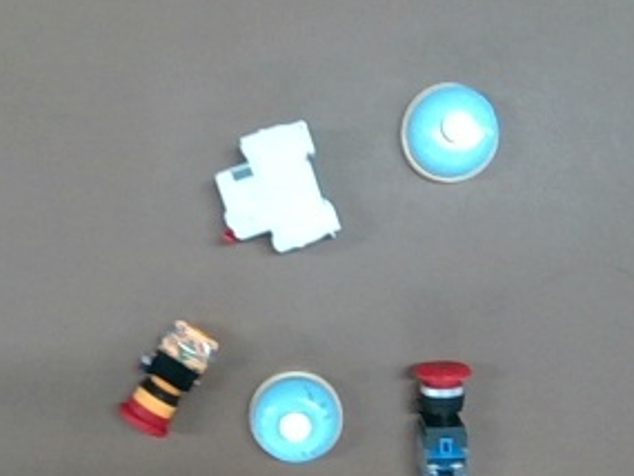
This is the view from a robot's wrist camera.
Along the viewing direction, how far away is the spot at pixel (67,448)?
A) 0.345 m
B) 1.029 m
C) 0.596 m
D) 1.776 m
C
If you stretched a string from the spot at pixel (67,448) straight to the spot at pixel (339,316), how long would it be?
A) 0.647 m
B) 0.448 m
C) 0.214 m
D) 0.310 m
C
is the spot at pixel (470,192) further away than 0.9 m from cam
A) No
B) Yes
A
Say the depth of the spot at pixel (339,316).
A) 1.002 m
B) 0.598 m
B
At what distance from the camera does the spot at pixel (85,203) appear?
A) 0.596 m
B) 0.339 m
A
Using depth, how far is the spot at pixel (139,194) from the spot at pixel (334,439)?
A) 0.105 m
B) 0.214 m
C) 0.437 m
B
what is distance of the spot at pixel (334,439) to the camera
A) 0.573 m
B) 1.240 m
A
